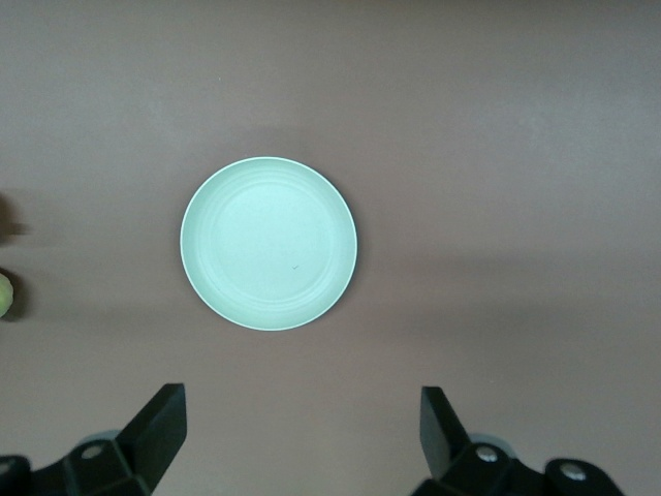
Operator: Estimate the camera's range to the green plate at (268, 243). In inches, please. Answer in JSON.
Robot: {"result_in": 21.0}
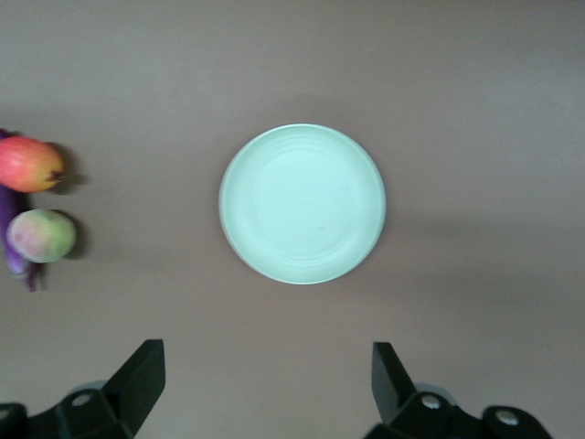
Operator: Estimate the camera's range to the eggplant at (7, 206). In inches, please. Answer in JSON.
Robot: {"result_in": 20.5}
